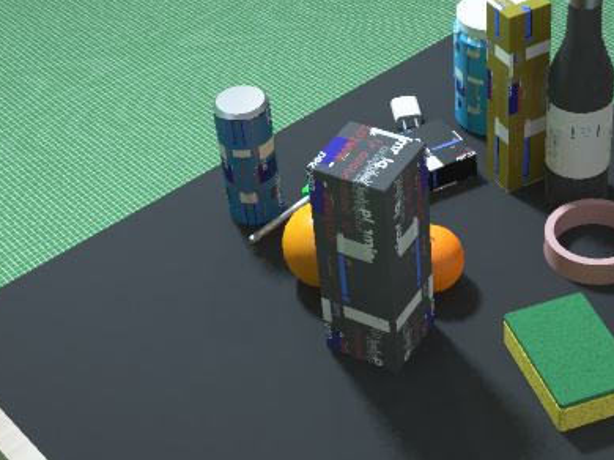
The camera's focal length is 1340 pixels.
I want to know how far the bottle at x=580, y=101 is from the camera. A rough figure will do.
1.2 metres
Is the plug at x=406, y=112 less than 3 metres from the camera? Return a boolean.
true
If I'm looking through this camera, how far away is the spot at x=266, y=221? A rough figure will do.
1.3 metres
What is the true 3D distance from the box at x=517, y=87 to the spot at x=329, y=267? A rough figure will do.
0.3 metres
